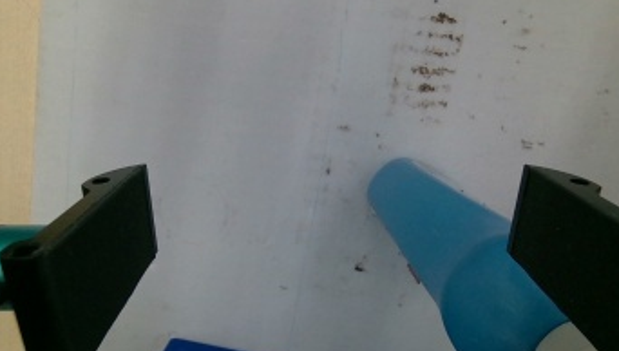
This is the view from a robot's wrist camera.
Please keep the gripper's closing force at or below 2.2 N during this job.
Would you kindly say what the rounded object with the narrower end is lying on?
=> It is lying on a pale, marked flat surface.
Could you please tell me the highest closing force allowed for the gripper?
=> The highest closing force allowed is 2.2 N.
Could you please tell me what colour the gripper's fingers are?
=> The gripper's fingers are black.
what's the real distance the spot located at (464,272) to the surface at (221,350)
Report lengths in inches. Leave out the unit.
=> 9.0
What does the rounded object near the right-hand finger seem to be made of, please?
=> Probably plastic
